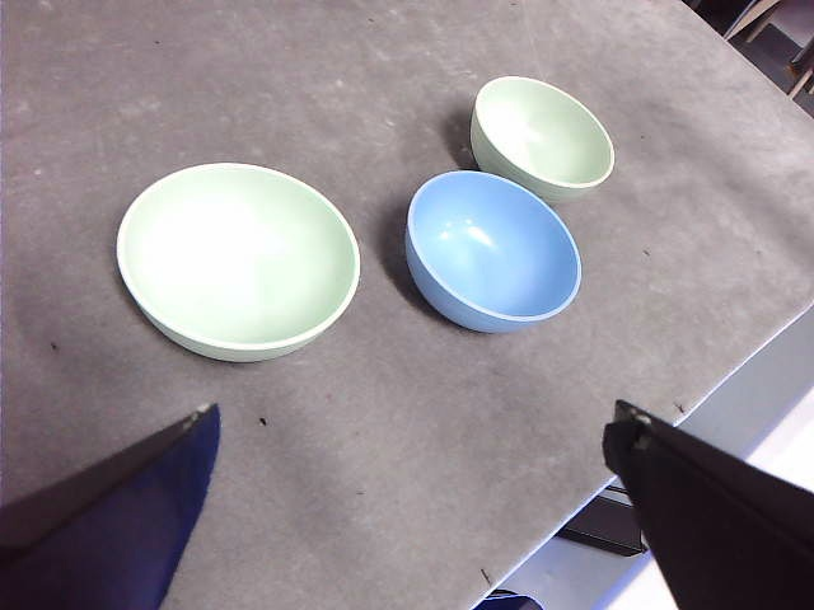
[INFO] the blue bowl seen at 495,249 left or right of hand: right
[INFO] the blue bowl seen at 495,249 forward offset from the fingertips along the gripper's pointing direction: 35.0 centimetres
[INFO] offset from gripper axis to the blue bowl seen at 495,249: right: 6.5 centimetres / down: 5.2 centimetres
